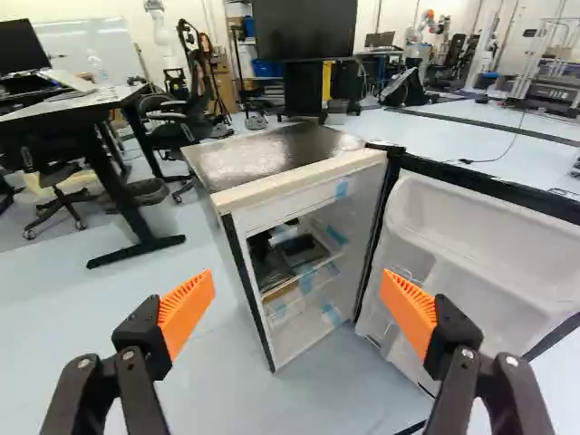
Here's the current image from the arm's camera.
Tell me if the small fridge at 285,163 is beyond 900 millimetres from the camera.
[a] No
[b] Yes
a
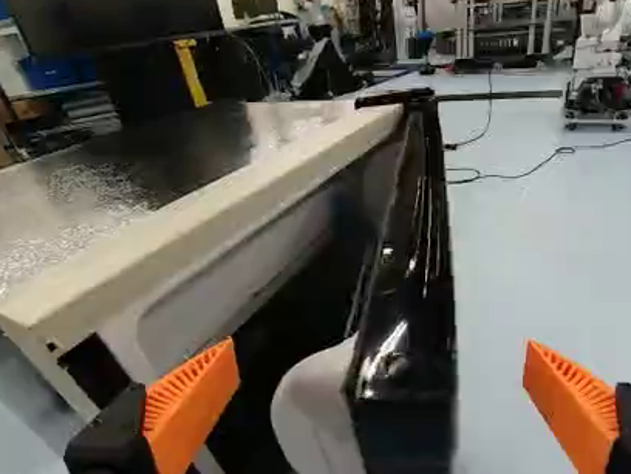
Tell me if the spot at 282,124 is beyond 230 millimetres from the camera.
[a] No
[b] Yes
b
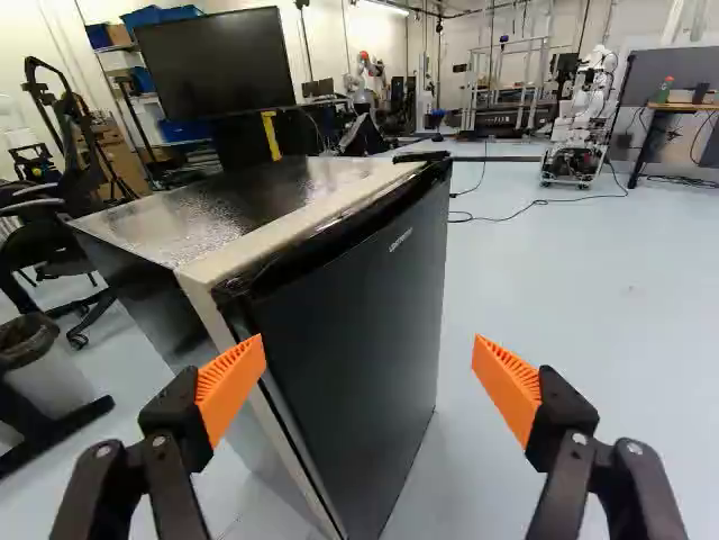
Tell me if the dark fridge door at 357,305 is beyond 240 millimetres from the camera.
[a] No
[b] Yes
b
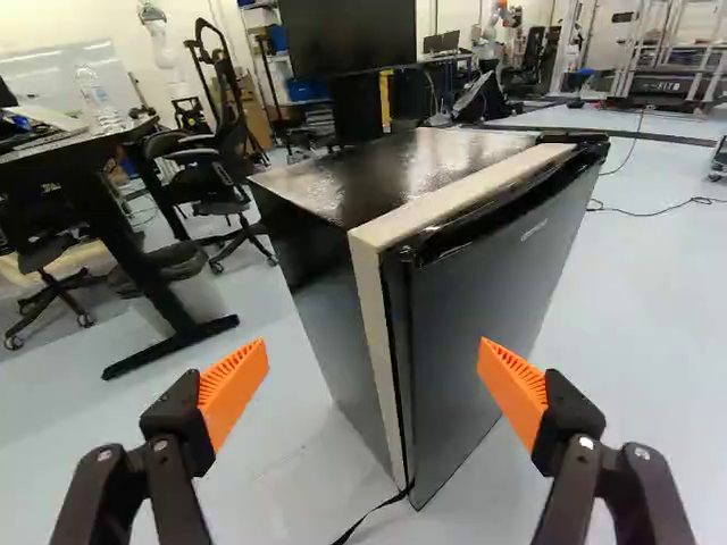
Tell me if the pale strip at 373,307 is beyond 700 millimetres from the camera.
[a] Yes
[b] No
b
